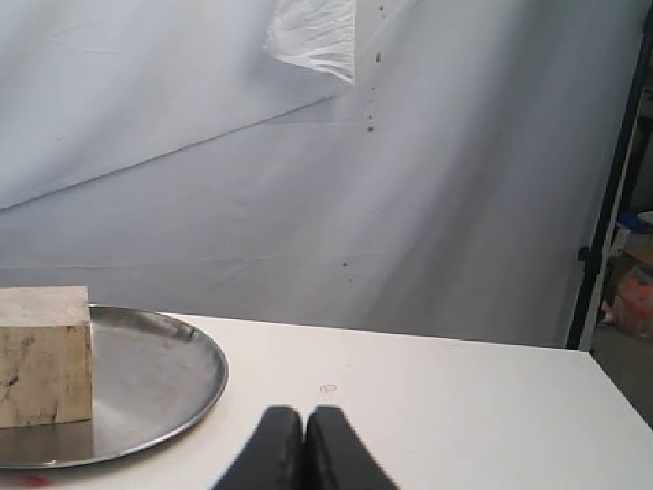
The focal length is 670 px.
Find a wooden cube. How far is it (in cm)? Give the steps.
Position in the image: (30, 355)
Edge pixels: (28, 287), (36, 425)
Apparent size = sqrt((36 - 28)**2 + (425 - 287)**2) = 138 px
Real size ~ 10.8 cm
Distance from the camera = focal length * real size / apparent size = 670 * 10.8 / 138 = 52.4 cm
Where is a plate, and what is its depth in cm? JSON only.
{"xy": [154, 377], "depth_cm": 57.8}
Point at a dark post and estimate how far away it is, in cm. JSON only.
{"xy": [612, 178], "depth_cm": 120.1}
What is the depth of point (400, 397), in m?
0.586
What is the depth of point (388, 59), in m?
1.138
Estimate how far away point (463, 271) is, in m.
1.281
